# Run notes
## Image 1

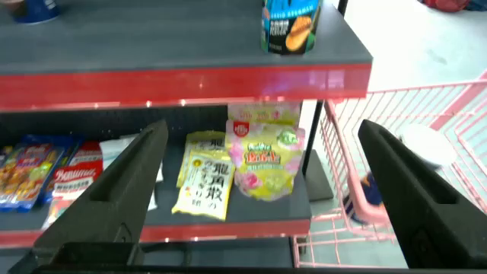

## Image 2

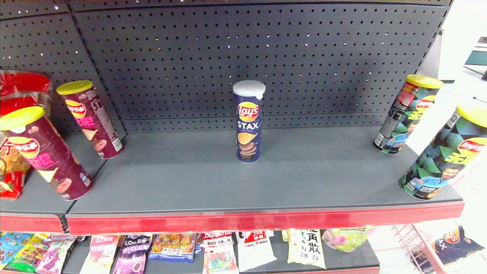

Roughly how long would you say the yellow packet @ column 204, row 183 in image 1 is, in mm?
approx. 180 mm
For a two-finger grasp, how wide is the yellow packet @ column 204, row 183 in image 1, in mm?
approx. 118 mm
